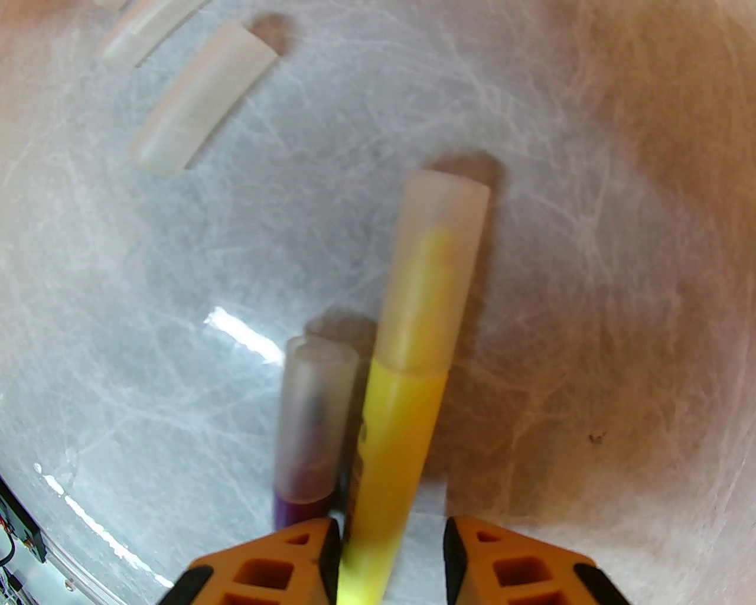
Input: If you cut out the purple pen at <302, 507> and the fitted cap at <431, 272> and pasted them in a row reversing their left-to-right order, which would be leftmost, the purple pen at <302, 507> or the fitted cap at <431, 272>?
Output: The fitted cap.
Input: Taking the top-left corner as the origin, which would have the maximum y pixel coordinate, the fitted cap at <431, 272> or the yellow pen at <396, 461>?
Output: The yellow pen.
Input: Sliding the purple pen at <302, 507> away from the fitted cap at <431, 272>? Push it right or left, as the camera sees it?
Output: Left.
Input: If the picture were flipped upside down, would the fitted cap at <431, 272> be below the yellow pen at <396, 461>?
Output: Yes.
